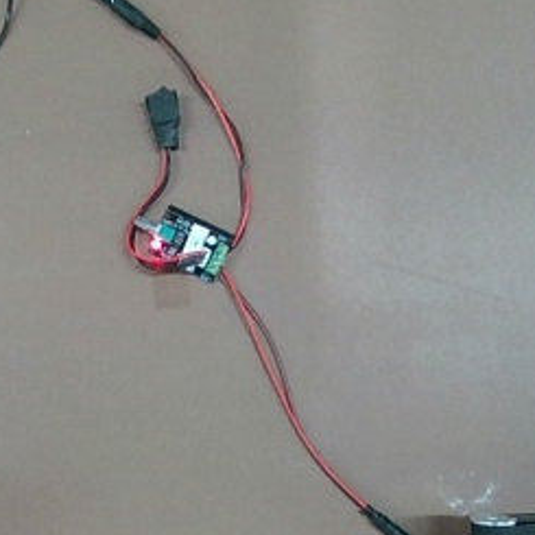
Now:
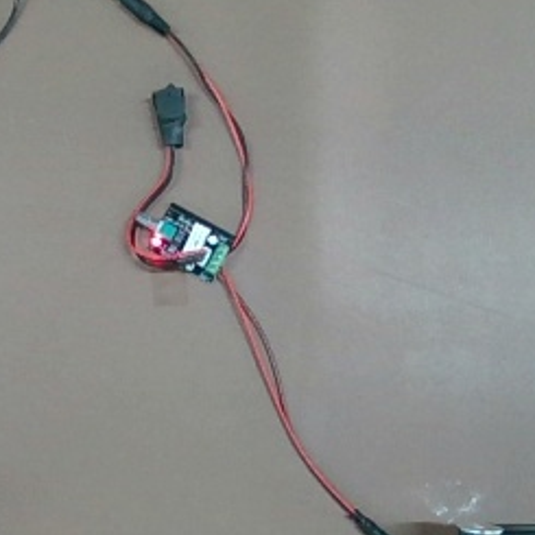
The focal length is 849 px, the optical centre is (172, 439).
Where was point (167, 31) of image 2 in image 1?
[158, 35]
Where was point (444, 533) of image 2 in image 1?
[458, 526]
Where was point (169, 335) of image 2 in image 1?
[173, 337]
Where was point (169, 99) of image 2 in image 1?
[162, 102]
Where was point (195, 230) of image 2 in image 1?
[194, 231]
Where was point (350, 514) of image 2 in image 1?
[362, 509]
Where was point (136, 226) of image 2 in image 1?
[135, 229]
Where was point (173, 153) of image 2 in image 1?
[169, 156]
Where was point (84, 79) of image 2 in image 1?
[77, 87]
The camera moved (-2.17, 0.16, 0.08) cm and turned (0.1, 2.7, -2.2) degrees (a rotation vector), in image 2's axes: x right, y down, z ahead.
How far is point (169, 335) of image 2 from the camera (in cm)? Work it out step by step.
Same point in image 1: (173, 337)
Lens distortion: small
Corrected for the turn = (173, 337) rotated by (-0.1, -2.7, 2.2) degrees = (137, 338)
Disparity in x = 137 − 169 = -32 px
Pixels from centre = 137 − 172 = -35 px
Depth = (focal length × move right − pixels from centre × move ahead) / disparity = (849 × (-2.17) − (-35) × 0.08) / (-32) = (-1842.33 − (-2.8)) / (-32) = -1839.53 / (-32) = 57.5 cm
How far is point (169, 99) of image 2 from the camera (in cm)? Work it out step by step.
Same point in image 1: (162, 102)
Lens distortion: small
Corrected for the turn = (162, 102) rotated by (-0.1, -2.7, 2.2) degrees = (135, 102)
Disparity in x = 135 − 169 = -34 px
Pixels from centre = 135 − 172 = -37 px
Depth = (focal length × move right − pixels from centre × move ahead) / disparity = (849 × (-2.17) − (-37) × 0.08) / (-34) = (-1842.33 − (-2.96)) / (-34) = -1839.37 / (-34) = 54.1 cm
